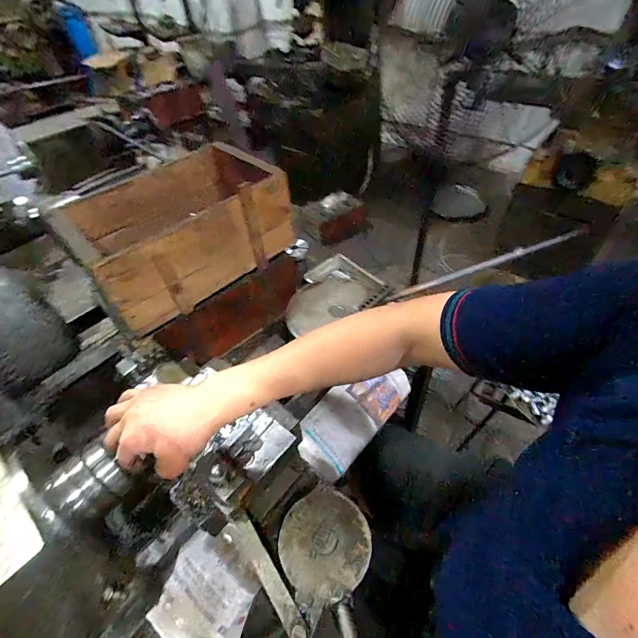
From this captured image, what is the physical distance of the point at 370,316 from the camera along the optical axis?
0.367 metres

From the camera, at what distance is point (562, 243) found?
0.832 metres

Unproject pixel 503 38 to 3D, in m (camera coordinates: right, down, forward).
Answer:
(0.193, -0.292, 0.372)

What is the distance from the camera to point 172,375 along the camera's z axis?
1.886 ft

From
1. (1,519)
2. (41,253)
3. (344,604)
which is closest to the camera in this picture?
(1,519)

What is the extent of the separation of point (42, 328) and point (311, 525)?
536 mm

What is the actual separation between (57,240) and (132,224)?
0.506 meters

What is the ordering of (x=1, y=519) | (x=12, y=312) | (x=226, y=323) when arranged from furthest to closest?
1. (x=226, y=323)
2. (x=12, y=312)
3. (x=1, y=519)

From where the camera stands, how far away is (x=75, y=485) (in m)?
0.367

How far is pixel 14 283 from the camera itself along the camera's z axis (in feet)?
1.924

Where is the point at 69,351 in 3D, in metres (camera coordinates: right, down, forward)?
(-0.440, 0.058, 0.630)

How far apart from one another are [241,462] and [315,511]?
0.339 feet

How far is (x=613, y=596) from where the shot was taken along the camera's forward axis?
0.174 metres

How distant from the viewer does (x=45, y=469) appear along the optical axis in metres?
0.564

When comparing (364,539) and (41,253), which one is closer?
(364,539)

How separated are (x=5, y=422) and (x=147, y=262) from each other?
0.991 ft

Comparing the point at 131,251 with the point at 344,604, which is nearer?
the point at 344,604

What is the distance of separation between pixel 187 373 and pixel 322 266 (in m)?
0.488

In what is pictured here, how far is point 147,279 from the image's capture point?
0.559 metres

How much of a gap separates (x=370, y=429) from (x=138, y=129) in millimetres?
1256

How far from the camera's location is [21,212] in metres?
1.007

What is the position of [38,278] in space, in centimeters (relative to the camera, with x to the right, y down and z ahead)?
(-82.5, -11.8, 104.8)

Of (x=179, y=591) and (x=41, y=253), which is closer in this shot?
(x=179, y=591)
